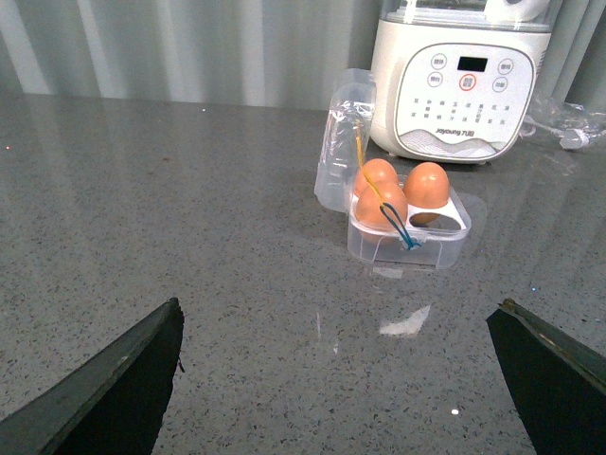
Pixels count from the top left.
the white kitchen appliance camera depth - 423 mm
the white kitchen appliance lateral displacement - right by 167 mm
